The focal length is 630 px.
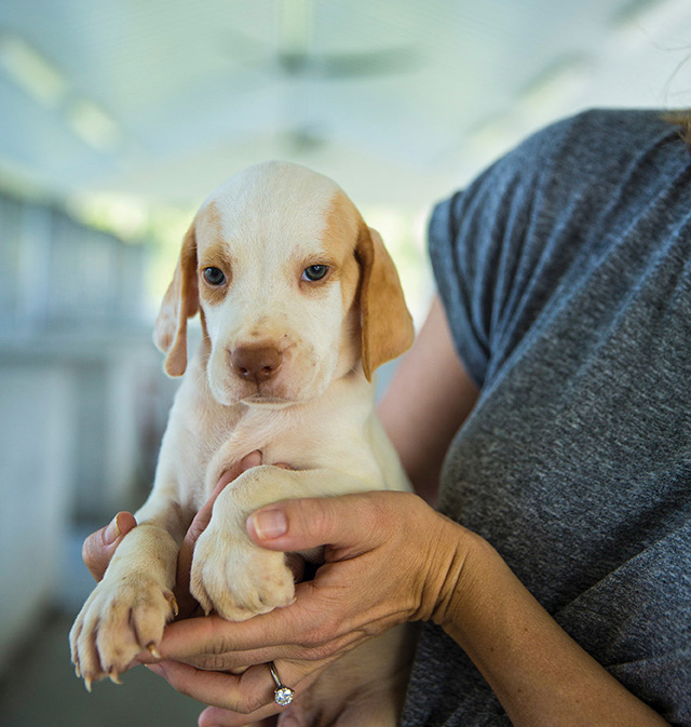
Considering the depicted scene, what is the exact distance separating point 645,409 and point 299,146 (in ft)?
36.5

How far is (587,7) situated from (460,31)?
5.14ft

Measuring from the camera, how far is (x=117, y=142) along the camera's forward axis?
793 centimetres

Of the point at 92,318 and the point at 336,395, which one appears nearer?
the point at 336,395

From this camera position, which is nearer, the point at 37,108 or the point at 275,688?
the point at 275,688

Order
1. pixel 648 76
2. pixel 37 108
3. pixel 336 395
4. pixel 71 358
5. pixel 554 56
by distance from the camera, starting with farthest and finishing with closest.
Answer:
1. pixel 554 56
2. pixel 37 108
3. pixel 71 358
4. pixel 648 76
5. pixel 336 395

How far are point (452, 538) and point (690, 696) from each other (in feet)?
1.46

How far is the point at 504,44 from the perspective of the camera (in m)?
7.59

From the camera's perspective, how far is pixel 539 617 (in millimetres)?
1155

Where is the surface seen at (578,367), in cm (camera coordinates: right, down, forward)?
(51, 1, 136)

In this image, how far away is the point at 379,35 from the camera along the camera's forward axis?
808 centimetres

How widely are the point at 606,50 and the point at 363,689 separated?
772 cm

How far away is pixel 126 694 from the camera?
9.95 feet

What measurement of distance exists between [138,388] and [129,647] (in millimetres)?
5657

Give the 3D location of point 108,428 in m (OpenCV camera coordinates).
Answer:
(-2.27, 0.62, 6.00)

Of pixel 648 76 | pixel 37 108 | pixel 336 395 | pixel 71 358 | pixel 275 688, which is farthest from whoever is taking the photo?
pixel 37 108

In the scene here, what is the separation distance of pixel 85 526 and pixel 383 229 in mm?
3938

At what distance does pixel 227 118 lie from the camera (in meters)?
9.80

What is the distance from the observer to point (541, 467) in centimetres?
129

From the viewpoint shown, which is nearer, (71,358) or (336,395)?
(336,395)

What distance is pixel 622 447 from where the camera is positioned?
4.05 ft

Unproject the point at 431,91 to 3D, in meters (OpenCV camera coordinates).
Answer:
(1.31, -4.15, 9.57)

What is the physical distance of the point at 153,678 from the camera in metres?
3.05
